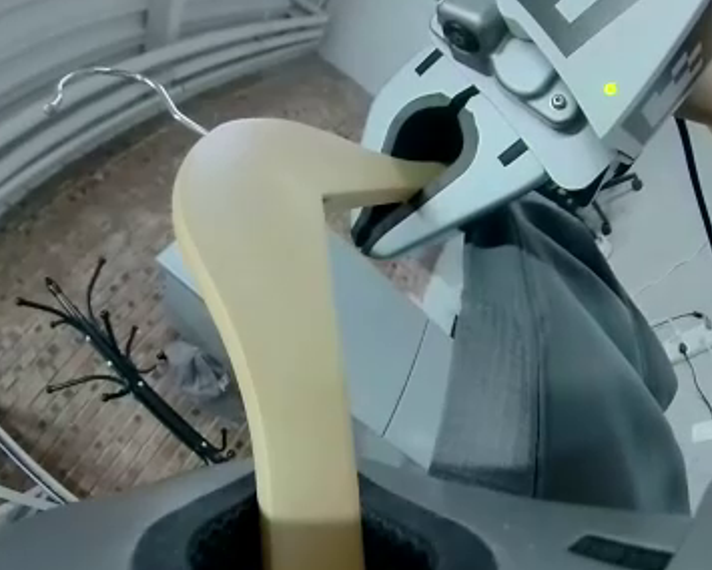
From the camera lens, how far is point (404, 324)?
43.36 inches

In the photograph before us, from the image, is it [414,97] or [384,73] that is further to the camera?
[384,73]

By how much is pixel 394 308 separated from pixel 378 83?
297.5cm

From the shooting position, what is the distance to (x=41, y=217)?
97.0 cm

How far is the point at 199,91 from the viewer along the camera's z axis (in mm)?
1792

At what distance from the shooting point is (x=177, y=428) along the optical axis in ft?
2.21

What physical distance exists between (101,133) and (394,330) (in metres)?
1.77

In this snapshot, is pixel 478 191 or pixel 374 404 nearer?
pixel 478 191

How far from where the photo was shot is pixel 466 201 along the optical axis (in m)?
0.14

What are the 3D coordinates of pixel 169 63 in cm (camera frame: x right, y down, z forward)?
(-101.5, -132.7, 133.9)

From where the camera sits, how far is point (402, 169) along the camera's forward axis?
0.459 ft

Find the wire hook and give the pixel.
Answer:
[107,71]

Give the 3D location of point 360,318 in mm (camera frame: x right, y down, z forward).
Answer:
(15, 108, 992)

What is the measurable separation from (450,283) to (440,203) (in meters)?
2.34

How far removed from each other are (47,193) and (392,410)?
6.141 feet

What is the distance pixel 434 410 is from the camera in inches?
40.49

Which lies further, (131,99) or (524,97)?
(131,99)

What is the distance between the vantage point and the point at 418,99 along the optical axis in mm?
143
